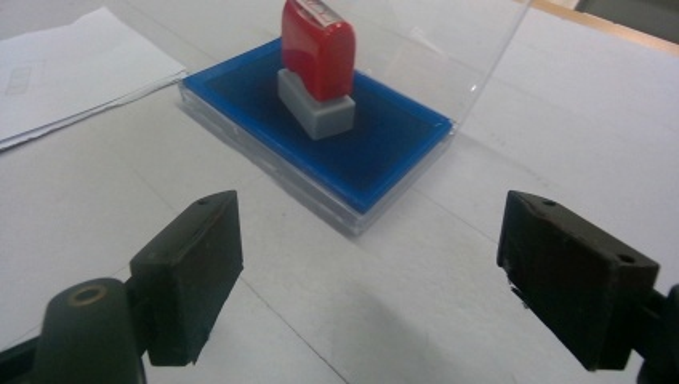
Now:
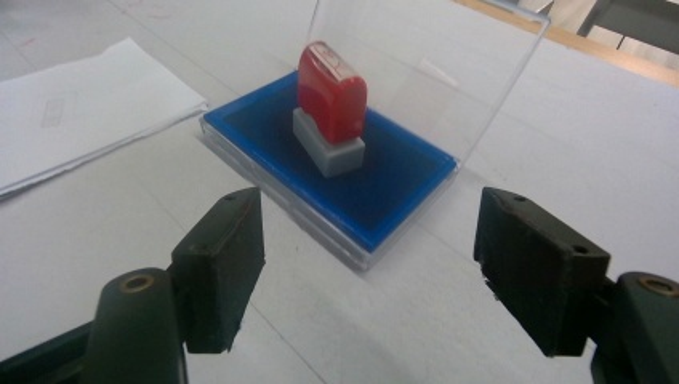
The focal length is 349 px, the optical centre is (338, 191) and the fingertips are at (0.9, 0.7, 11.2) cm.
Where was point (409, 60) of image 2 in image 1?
[398, 26]
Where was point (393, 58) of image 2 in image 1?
[382, 25]
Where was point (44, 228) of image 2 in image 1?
[4, 196]
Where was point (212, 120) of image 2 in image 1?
[192, 85]
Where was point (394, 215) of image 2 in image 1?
[387, 176]
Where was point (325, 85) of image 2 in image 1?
[310, 35]
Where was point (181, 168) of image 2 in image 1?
[159, 136]
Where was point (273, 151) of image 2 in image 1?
[257, 115]
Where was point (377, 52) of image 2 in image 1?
[365, 19]
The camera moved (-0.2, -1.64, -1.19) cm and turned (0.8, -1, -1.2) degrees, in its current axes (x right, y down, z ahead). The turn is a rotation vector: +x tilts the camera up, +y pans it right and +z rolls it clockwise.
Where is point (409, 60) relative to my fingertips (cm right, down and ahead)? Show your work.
Same point in image 1: (398, 26)
Lens distortion: small
Corrected for the turn = (398, 26) rotated by (-0.8, 1, 1.2) degrees = (407, 33)
Parallax in y = 33 - 60 = -27 px
Pixels from centre = 33 - 191 = -158 px
Depth = (focal length · move down - pixels from centre · move ahead) / parallax = (349 · (-1.64) - (-158) · (-1.19)) / (-27) = (-572.36 - 188.02) / (-27) = -760.38 / (-27) = 28.2 cm
Right of the camera = (x - centre x) · depth / focal length = (409 - 338) · 28.2 / 349 = 5.7 cm
Down from the camera = (y - centre y) · depth / focal length = (60 - 191) · 28.2 / 349 = -10.6 cm
Offset = (right, down, depth) - fingertips = (5.7, -10.6, 28.2) - (0.9, 0.7, 11.2) = (4.8, -11.3, 17.0) cm
Is that point where the fingertips would close? no
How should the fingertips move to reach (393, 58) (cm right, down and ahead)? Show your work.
Same point in image 1: (382, 25)
Lens distortion: small
Corrected for the turn = (382, 25) rotated by (-0.8, 1, 1.2) degrees = (391, 32)
Parallax in y = 32 - 58 = -26 px
Pixels from centre = 32 - 191 = -159 px
Depth = (focal length · move down - pixels from centre · move ahead) / parallax = (349 · (-1.64) - (-159) · (-1.19)) / (-26) = (-572.36 - 189.21) / (-26) = -761.57 / (-26) = 29.3 cm
Right of the camera = (x - centre x) · depth / focal length = (393 - 338) · 29.3 / 349 = 4.6 cm
Down from the camera = (y - centre y) · depth / focal length = (58 - 191) · 29.3 / 349 = -11.2 cm
Offset = (right, down, depth) - fingertips = (4.6, -11.2, 29.3) - (0.9, 0.7, 11.2) = (3.7, -11.9, 18.1) cm
Is that point where the fingertips would close? no
